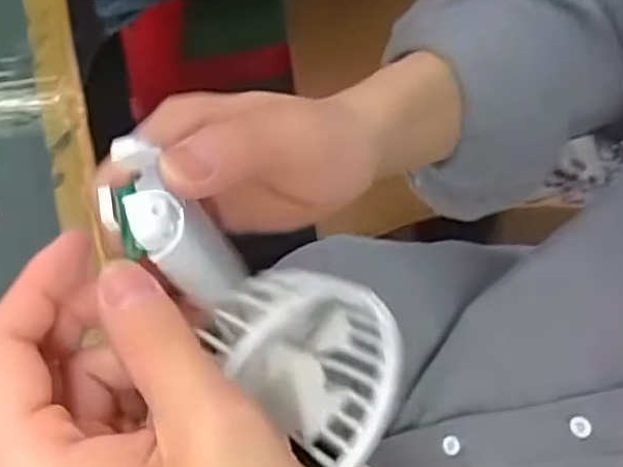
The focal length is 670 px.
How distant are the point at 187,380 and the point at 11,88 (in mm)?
335

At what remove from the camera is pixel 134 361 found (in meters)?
0.18

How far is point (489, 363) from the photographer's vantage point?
43.6 cm

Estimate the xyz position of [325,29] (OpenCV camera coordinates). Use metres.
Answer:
(0.013, -0.300, 0.999)

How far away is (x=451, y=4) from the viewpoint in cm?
36.3

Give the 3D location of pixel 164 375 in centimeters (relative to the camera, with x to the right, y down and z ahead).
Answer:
(-4.0, 3.8, 17.6)

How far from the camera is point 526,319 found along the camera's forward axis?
422 mm

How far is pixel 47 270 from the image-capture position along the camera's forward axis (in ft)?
0.58

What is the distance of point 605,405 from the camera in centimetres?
39.0

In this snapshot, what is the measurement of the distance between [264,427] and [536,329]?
285mm

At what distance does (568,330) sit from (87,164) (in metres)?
0.30

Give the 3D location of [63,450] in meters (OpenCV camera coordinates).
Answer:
(-0.059, 0.052, 0.151)

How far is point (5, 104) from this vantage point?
0.42 metres

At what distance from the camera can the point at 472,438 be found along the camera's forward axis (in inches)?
16.74

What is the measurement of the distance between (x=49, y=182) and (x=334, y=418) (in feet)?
0.82

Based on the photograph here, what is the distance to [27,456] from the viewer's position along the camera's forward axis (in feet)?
0.48
